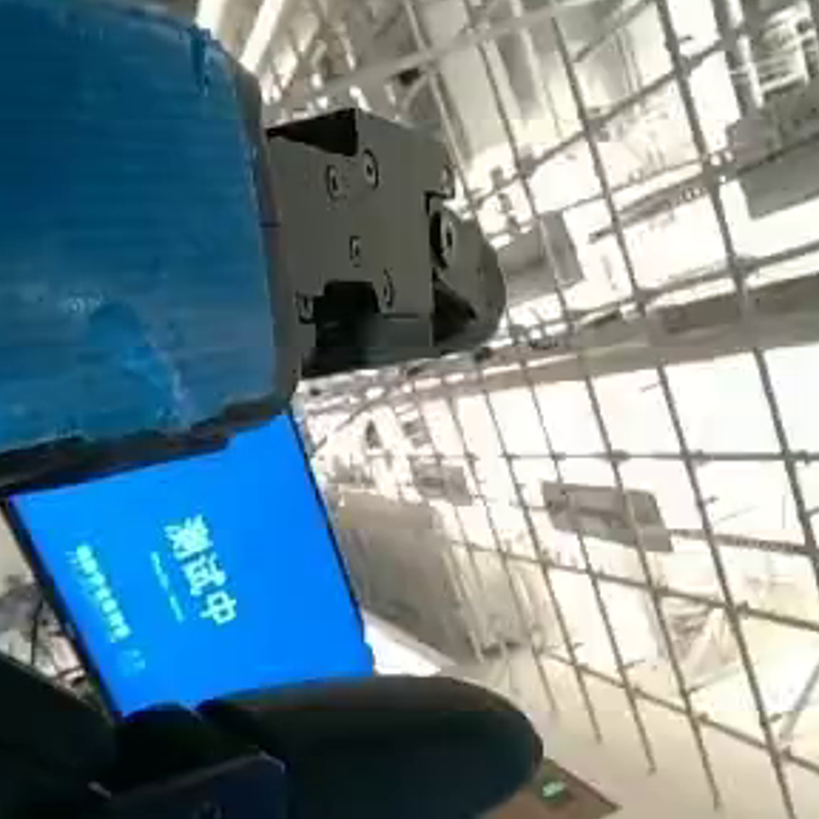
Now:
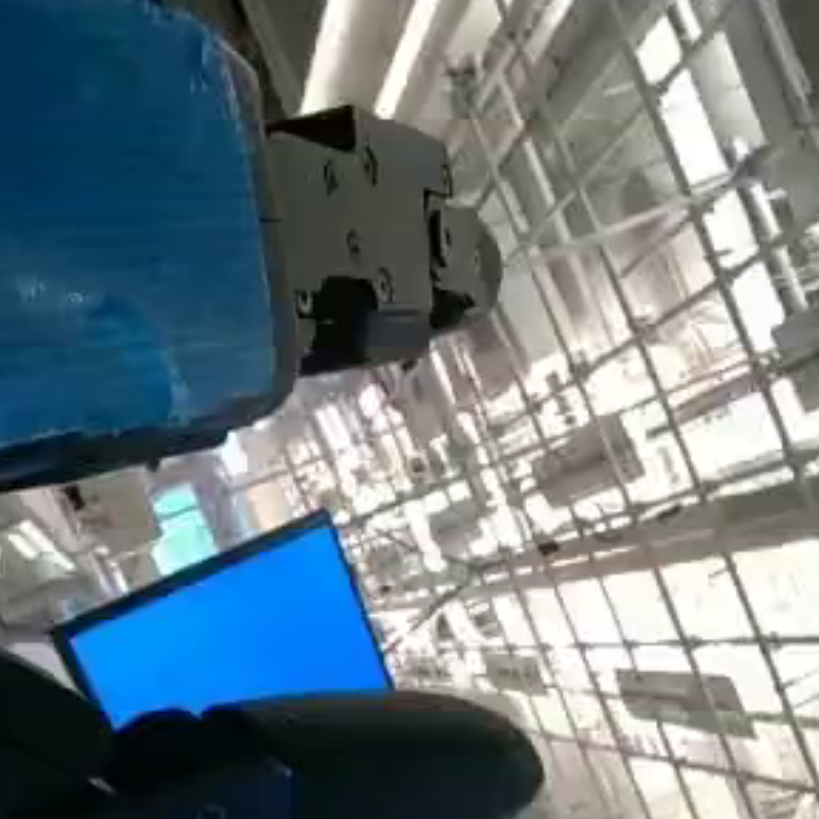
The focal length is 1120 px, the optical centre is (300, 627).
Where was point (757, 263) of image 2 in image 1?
[718, 52]
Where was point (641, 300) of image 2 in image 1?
[593, 88]
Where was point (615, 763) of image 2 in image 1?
[535, 575]
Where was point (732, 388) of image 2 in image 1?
[680, 190]
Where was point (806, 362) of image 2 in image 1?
[758, 165]
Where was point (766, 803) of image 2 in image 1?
[677, 617]
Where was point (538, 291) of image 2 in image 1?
[486, 71]
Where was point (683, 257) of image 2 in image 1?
[641, 42]
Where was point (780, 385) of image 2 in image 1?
[729, 189]
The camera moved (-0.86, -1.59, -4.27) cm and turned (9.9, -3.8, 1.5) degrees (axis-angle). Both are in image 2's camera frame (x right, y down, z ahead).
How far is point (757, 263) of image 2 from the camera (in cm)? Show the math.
In image 1: (718, 52)
Lens distortion: small
Corrected for the turn = (718, 52) rotated by (-9.9, 3.8, -1.5) degrees = (760, 257)
Disparity in y = 257 - 263 = -6 px, too small to triangulate
Depth: about 325.5 cm
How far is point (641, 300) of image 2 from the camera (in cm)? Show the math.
In image 1: (593, 88)
Lens distortion: small
Corrected for the turn = (593, 88) rotated by (-9.9, 3.8, -1.5) degrees = (641, 295)
Disparity in y = 295 - 300 = -5 px, too small to triangulate
Depth: about 388.6 cm
